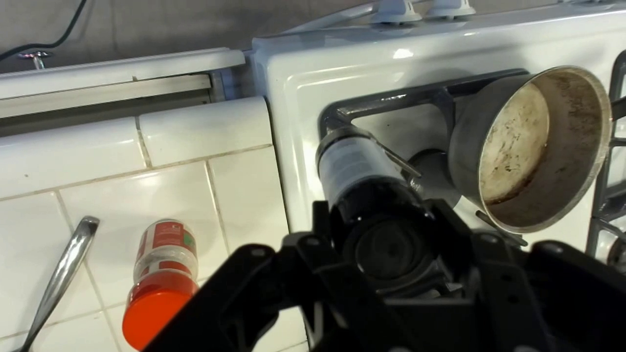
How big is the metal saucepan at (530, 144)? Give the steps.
Actual size ≈ 15.6 cm
Edges: (475, 204), (594, 76)
Size in pixels = √((594 − 475)² + (204 − 76)²) = 175 px
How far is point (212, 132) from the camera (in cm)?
29.9
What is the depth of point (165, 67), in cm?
32.5
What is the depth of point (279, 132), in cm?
32.1
